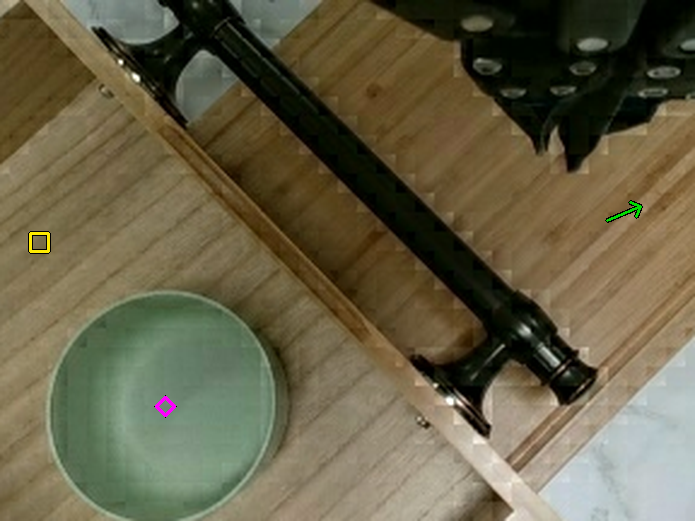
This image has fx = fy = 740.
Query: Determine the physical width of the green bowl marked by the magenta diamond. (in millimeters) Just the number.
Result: 115
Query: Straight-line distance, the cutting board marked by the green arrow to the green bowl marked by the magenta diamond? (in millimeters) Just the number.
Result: 291
